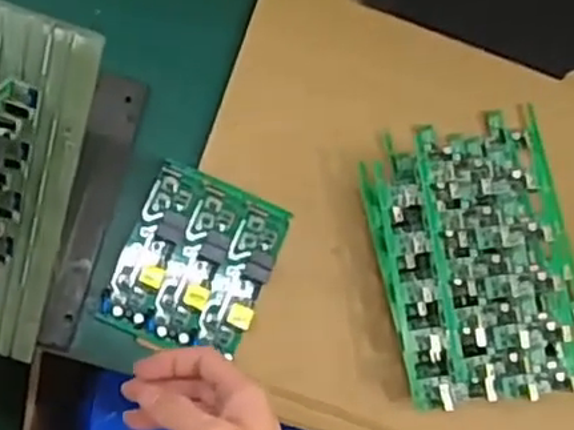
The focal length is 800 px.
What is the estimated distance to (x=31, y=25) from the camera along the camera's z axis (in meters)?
0.383

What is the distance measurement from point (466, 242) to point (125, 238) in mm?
232

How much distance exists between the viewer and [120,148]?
1.862ft

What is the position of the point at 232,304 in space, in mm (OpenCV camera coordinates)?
(-40, 63, 558)

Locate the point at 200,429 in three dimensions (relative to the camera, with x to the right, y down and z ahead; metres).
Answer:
(-0.045, 0.109, 0.400)

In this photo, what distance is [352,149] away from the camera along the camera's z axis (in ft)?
1.976

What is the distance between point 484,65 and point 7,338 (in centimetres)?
40.1

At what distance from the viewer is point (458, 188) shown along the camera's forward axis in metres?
0.566

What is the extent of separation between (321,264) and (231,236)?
0.225 feet

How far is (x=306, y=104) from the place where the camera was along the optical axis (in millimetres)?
602

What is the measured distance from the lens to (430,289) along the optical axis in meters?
0.560

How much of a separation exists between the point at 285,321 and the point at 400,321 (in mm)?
78

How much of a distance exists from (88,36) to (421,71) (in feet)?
1.011

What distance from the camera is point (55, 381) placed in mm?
1080

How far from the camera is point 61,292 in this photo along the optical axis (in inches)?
21.33

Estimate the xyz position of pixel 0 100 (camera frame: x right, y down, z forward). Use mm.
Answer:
(-142, -56, 386)

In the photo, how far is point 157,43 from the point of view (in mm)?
591
